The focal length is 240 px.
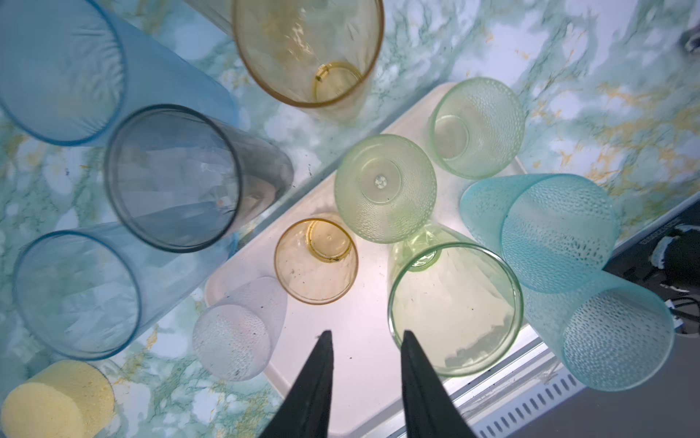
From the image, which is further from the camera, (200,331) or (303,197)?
(303,197)

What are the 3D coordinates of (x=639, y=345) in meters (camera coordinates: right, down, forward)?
(0.186, 0.091, 0.166)

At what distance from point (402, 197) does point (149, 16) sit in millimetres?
331

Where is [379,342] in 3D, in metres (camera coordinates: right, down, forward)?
(0.019, 0.163, 0.306)

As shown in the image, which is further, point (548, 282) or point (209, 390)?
point (209, 390)

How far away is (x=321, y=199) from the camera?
0.28 metres

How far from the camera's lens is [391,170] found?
18.1cm

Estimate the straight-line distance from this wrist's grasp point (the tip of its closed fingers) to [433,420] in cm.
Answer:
4.0

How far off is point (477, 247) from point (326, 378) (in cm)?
10.7

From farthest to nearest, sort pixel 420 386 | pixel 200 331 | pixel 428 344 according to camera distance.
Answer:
pixel 200 331, pixel 428 344, pixel 420 386

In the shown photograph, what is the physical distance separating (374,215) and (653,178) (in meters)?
0.33

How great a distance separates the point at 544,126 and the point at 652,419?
37.9 cm

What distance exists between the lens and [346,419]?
0.32m

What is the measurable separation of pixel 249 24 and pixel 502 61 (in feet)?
0.82

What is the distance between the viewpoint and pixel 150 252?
0.548 ft

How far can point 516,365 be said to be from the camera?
12.14 inches

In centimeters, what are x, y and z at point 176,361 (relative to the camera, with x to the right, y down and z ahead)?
(-24.5, 19.3, 31.8)

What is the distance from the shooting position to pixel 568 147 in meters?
0.27

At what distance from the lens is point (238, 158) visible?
14.4 centimetres

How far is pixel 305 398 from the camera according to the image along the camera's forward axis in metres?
0.06

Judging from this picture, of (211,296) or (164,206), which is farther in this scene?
(211,296)

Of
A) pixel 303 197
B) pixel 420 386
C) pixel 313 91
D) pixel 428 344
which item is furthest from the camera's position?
pixel 303 197

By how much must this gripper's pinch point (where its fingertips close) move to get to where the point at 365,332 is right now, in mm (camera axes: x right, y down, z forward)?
(2, 99, 210)

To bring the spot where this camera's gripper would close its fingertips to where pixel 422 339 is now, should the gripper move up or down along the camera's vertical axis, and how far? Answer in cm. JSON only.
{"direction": "down", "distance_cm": 3.1}

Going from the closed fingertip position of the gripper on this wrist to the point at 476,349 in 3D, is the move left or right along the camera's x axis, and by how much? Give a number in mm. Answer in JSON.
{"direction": "right", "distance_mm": 71}

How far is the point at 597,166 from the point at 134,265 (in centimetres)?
43.3

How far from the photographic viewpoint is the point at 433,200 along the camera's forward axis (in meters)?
0.18
